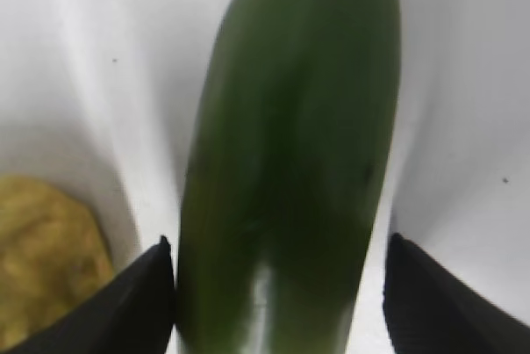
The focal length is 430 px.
In the left-right direction, the cucumber seen at 291,147 is displaced from the claw by 2 mm to the right.
